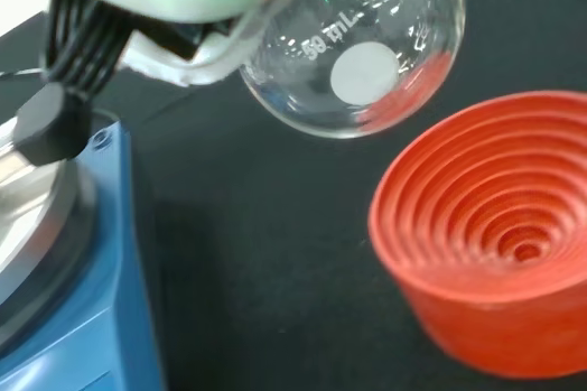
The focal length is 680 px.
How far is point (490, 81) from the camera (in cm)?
34.8
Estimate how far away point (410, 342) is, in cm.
27.8
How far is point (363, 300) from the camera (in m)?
0.302
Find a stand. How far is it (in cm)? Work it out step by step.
Position in the image: (494, 232)
Edge pixels: (477, 104), (477, 369)
Apparent span = 369 - 104 = 265 px
Actual span: about 10.2 cm
Distance = focal length * actual span / apparent span = 680 * 10.2 / 265 = 26.2 cm
